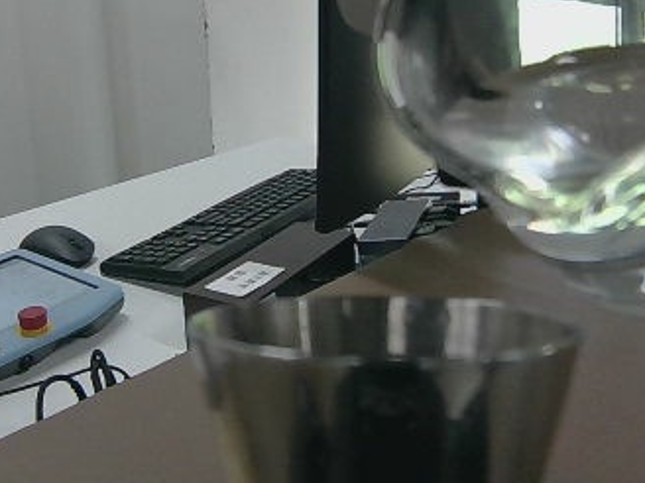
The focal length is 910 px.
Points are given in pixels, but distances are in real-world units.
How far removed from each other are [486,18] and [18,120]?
280.6cm

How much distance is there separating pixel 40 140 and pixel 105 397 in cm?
225.9

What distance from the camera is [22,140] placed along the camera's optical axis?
2.781 meters

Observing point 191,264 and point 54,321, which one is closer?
point 54,321

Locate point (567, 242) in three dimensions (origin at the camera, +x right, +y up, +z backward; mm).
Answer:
(40, 0, -153)

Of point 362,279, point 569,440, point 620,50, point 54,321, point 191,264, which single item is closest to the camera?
point 620,50

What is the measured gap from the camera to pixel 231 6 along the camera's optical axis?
2.355 meters

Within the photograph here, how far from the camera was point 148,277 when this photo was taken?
1.113m

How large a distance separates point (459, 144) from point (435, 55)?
0.015 m

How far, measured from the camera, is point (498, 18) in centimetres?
13.5

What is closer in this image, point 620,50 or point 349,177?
point 620,50

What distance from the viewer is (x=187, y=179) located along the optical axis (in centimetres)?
151.4

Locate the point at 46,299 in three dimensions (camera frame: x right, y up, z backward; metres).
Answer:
(-0.309, -0.065, -1.023)

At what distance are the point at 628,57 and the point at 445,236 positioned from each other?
2.759 feet

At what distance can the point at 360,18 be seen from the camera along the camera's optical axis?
14.4 cm

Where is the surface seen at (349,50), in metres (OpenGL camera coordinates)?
(0.026, 0.183, -0.864)

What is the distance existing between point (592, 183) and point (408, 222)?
1.000 metres

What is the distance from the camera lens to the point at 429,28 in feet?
0.452

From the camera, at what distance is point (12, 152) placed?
2.767 metres

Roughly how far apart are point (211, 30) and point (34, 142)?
0.809m

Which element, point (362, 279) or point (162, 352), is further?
point (162, 352)

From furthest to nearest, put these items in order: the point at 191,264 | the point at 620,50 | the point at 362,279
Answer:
the point at 191,264
the point at 362,279
the point at 620,50

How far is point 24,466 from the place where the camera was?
0.604 meters
